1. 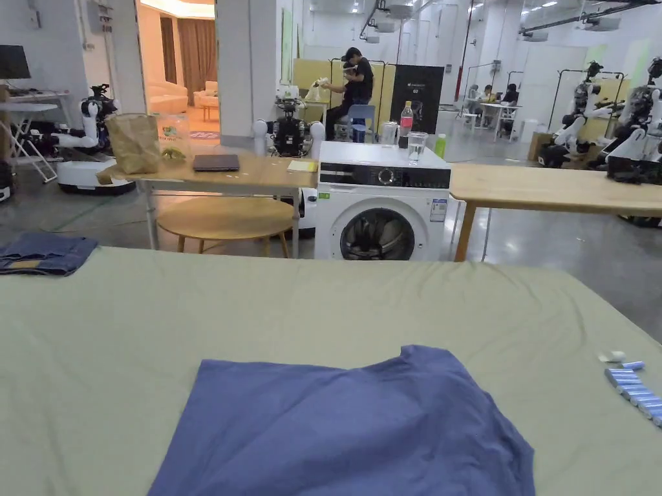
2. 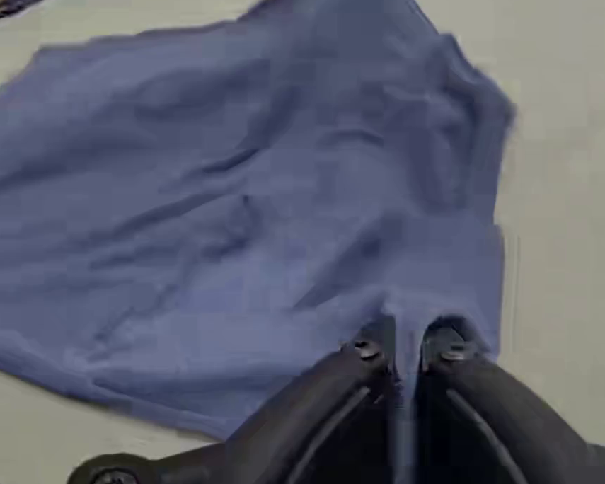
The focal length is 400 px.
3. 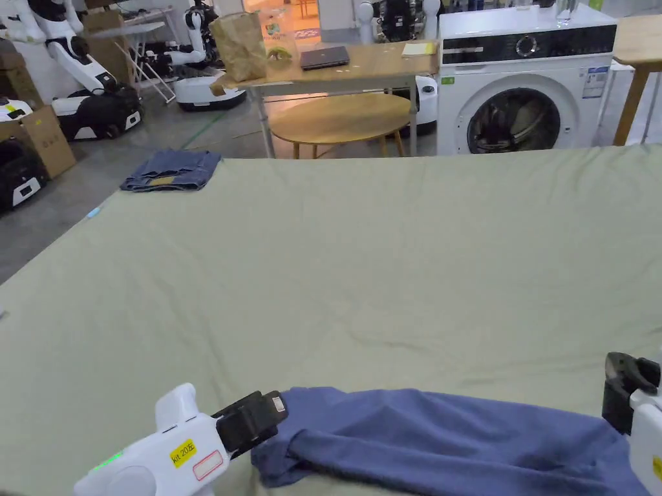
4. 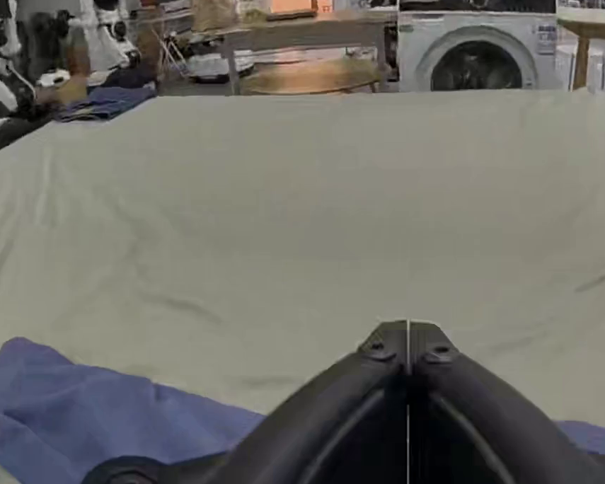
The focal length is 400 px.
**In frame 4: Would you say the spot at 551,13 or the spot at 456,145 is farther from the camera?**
spot at 551,13

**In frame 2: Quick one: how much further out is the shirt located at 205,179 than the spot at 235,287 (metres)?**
0.058

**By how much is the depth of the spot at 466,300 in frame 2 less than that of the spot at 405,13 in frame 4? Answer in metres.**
1.029

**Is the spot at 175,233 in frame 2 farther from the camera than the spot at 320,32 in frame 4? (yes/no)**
No.

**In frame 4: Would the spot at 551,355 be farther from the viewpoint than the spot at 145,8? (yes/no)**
No.

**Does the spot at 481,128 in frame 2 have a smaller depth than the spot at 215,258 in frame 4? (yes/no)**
Yes.

